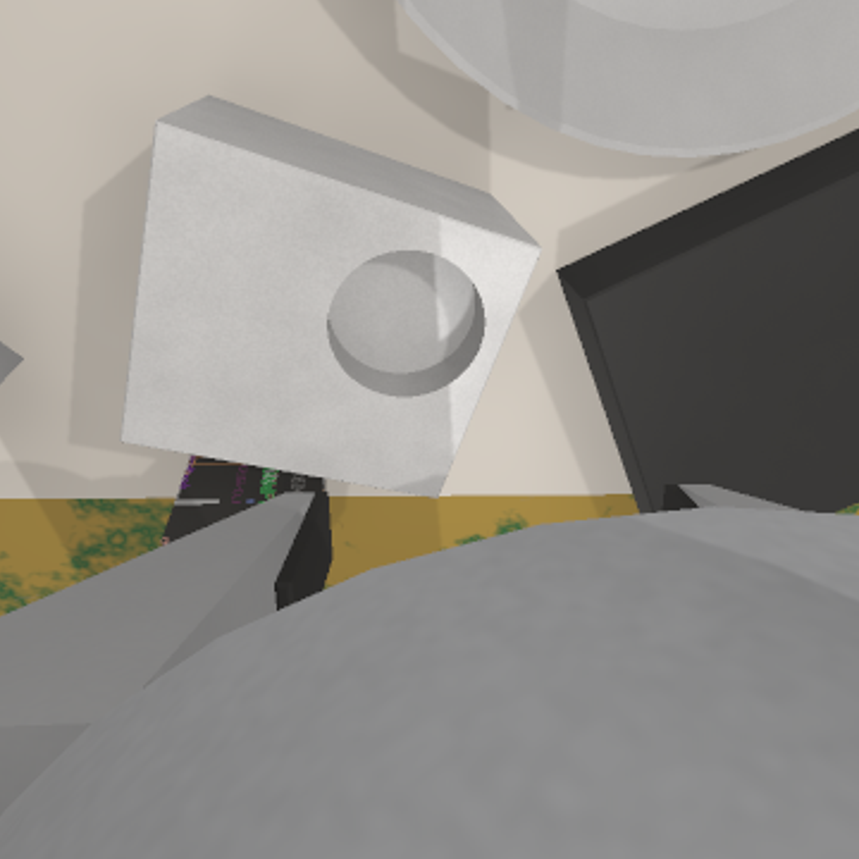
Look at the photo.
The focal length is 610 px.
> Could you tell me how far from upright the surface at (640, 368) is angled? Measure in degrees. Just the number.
90
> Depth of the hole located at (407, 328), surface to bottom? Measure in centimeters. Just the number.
1.2
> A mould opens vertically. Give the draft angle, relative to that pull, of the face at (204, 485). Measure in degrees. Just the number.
0
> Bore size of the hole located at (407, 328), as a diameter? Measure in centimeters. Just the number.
3.6
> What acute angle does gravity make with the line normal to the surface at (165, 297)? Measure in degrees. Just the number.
0
